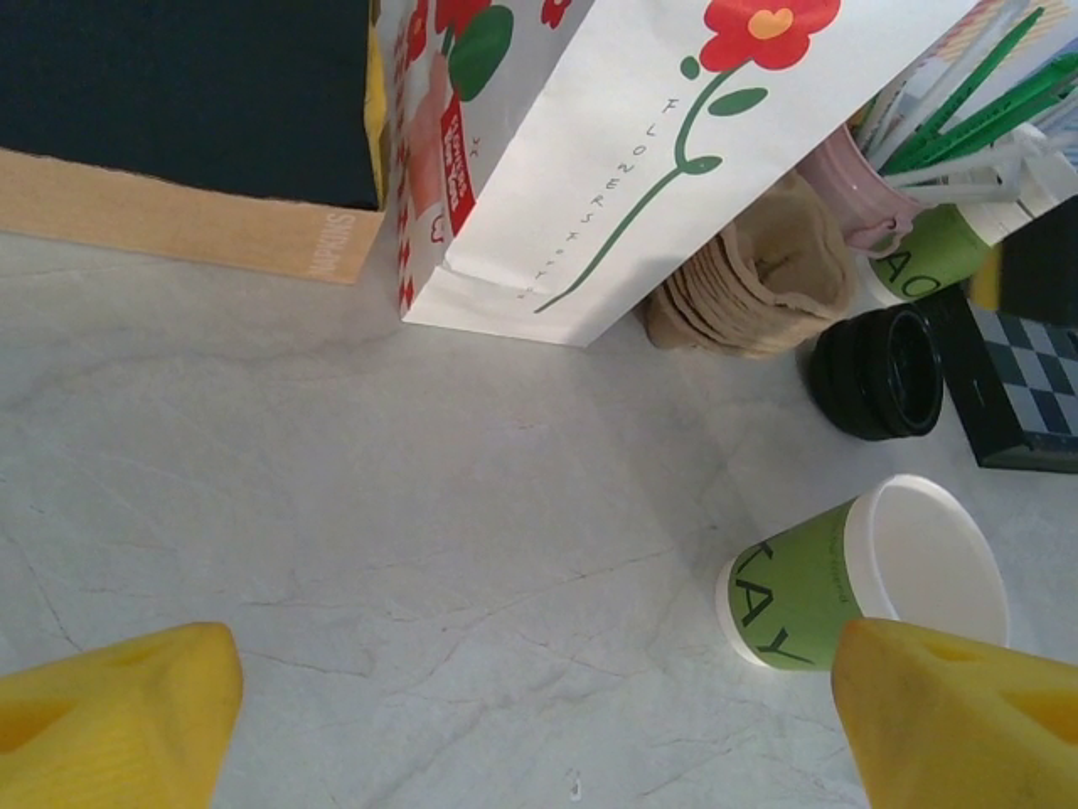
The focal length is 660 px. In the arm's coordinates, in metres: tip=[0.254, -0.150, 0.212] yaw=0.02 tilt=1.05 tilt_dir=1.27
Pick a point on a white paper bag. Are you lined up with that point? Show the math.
White paper bag: at (581, 139)
Spot straight below the gripper: (278, 731)
Gap right in the image ≈ 0.046 m
Gap up in the image ≈ 0.182 m
Image right, in the arm's axes = (cos(yaw), sin(yaw)) = (cos(0.02), sin(0.02)) = (1.000, 0.020)
Image up, in the arm's axes = (-sin(yaw), cos(yaw)) = (-0.020, 1.000)
Move = gap right × image right + gap up × image up = 0.046 × (1.000, 0.020) + 0.182 × (-0.020, 1.000) = (0.042, 0.183) m
New position = tip + move = (0.254, -0.150) + (0.042, 0.183) = (0.296, 0.033) m
Distance to move = √(0.042² + 0.183²) = 0.188 m
Lined up (within 0.02 m)? 0.188 ≥ 0.02, so no
